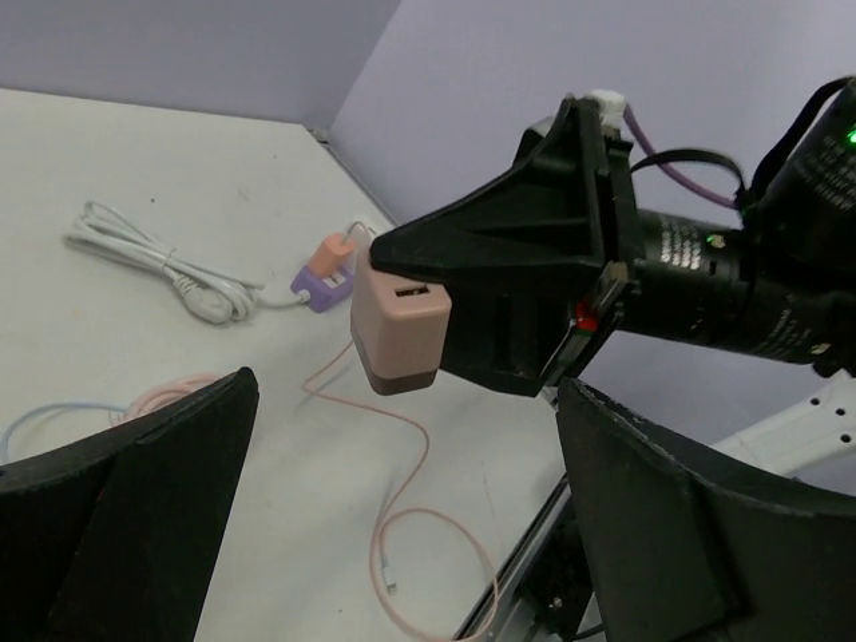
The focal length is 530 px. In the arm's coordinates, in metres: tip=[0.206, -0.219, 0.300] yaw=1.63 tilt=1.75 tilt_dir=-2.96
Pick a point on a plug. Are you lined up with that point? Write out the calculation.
Plug: pixel (399, 328)
Going straight down, the gripper lands: below the image
Error right in the image ≈ 0.000 m
Error up in the image ≈ 0.033 m
Image right, in the arm's axes = (cos(yaw), sin(yaw)) = (cos(1.63), sin(1.63)) = (-0.059, 0.998)
Image up, in the arm's axes = (-sin(yaw), cos(yaw)) = (-0.998, -0.059)
Move = error right × image right + error up × image up = 0.000 × (-0.059, 0.998) + 0.033 × (-0.998, -0.059) = (-0.033, -0.002) m
Goal = tip + move = (0.206, -0.219) + (-0.033, -0.002) = (0.173, -0.221) m
Distance to move = √((-0.033)² + (-0.002)²) = 0.033 m
Lined up (within 0.02 m)? 0.033 ≥ 0.02, so no
